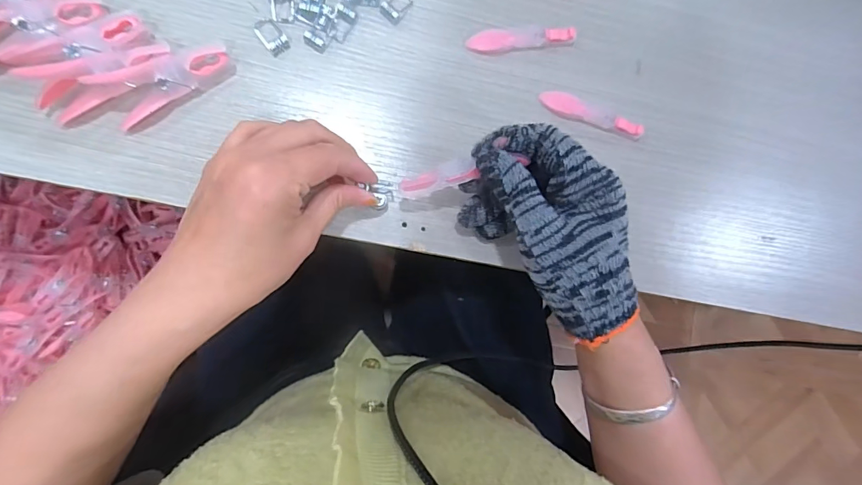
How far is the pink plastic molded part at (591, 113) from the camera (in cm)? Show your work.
Endpoints: (538, 96), (644, 131)
True span ≈ 8.0 cm
Span in pixels = √((644 - 538)² + (131 - 96)²) = 112 px
Focal length ≈ 440 px
Depth = focal length × true span / span in pixels = 440 × 8.0 / 112 = 31.4 cm
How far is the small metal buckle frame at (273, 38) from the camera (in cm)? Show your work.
Endpoints: (259, 20), (284, 52)
True span ≈ 2.7 cm
Span in pixels = √((284 - 259)² + (52 - 20)²) = 41 px
Depth = focal length × true span / span in pixels = 440 × 2.7 / 41 = 29.0 cm
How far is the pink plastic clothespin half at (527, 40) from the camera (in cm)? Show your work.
Endpoints: (465, 42), (575, 40)
True span ≈ 7.7 cm
Span in pixels = √((575 - 465)² + (42 - 40)²) = 110 px
Depth = focal length × true span / span in pixels = 440 × 7.7 / 110 = 30.8 cm
